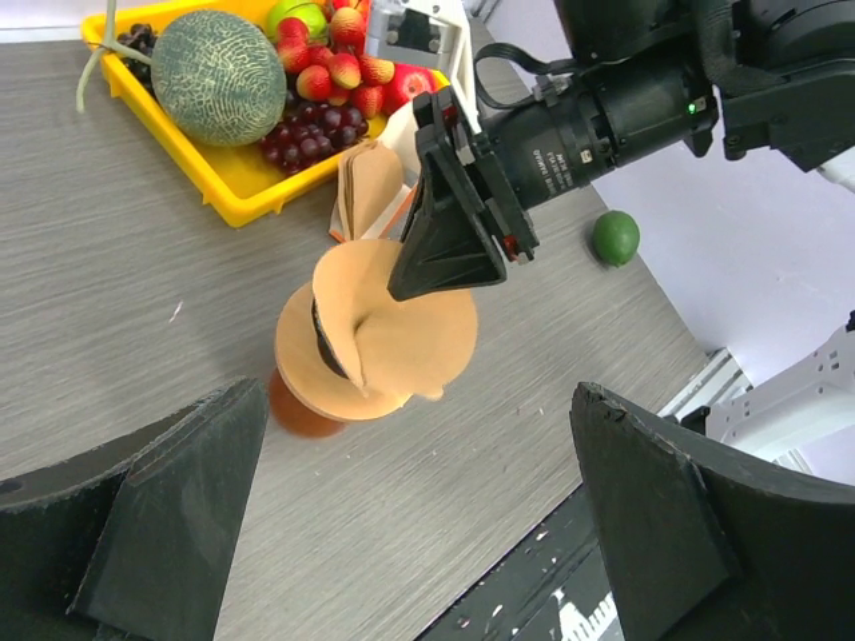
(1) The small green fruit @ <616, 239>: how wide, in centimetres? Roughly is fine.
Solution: 7 centimetres
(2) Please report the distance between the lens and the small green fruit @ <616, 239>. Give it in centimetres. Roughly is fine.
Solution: 77 centimetres
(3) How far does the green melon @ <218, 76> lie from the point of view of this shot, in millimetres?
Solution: 453 millimetres
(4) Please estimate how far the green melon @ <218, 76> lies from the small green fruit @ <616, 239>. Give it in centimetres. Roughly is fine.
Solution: 56 centimetres
